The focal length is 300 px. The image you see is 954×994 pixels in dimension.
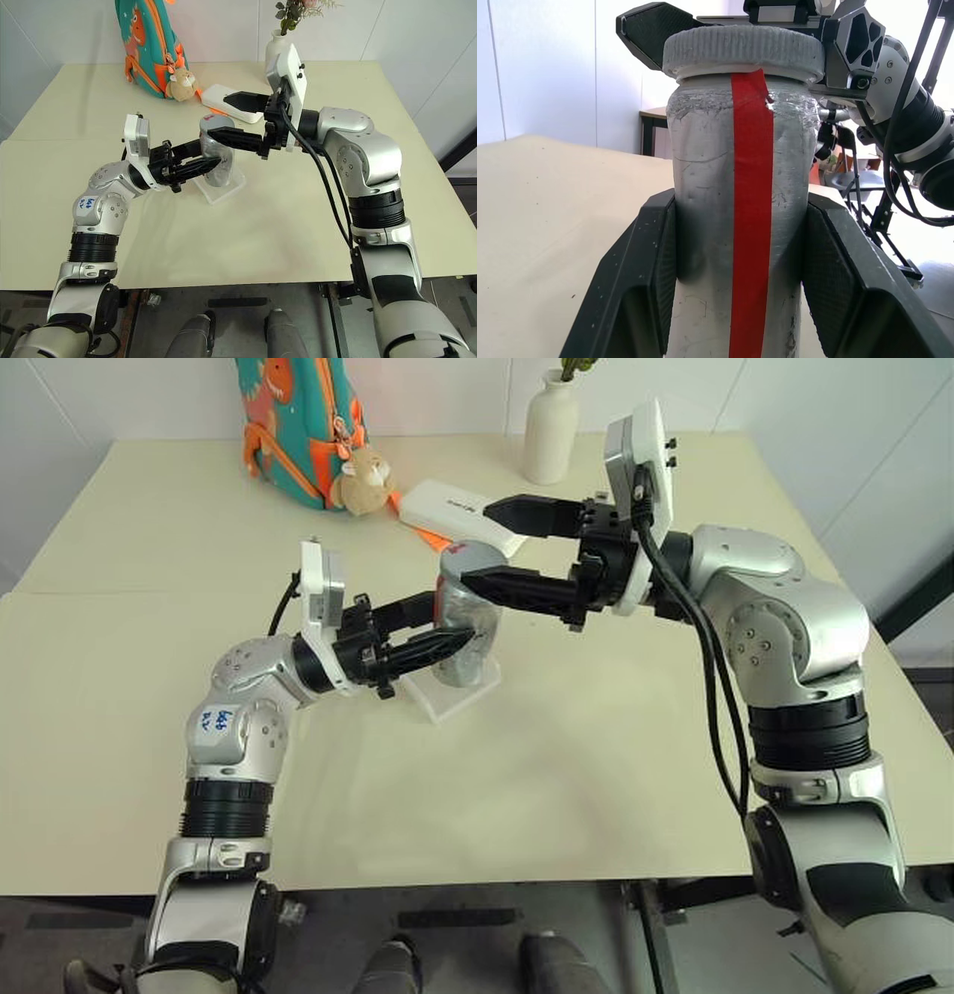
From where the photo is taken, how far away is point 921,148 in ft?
0.864

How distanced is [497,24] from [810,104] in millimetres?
876

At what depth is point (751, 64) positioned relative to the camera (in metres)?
0.069

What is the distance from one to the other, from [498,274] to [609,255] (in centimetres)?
31.3

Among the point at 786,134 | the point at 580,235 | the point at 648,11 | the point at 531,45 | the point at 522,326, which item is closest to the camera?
the point at 786,134

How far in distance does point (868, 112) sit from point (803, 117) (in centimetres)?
21.2

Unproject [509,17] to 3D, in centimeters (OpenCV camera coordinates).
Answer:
(-49.4, -39.3, 70.4)

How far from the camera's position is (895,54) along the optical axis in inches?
8.66

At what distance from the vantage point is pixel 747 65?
0.069m

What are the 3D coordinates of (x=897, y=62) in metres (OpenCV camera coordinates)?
(0.138, -0.089, 0.220)

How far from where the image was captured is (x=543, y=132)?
0.844m

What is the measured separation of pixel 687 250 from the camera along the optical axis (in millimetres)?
82

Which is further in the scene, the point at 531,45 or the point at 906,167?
the point at 531,45

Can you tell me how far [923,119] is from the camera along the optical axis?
9.78 inches

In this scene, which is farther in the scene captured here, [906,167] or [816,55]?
[906,167]

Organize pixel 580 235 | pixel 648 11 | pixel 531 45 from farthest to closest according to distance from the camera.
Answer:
1. pixel 531 45
2. pixel 580 235
3. pixel 648 11

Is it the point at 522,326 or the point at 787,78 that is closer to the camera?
the point at 787,78

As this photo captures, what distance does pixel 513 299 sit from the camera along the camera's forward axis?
0.266 meters

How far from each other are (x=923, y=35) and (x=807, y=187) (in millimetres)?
188

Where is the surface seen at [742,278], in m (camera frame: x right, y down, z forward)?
(0.007, 0.025, 0.075)

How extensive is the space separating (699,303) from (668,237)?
0.071ft

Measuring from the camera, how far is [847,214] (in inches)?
2.93

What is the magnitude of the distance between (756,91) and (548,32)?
950mm
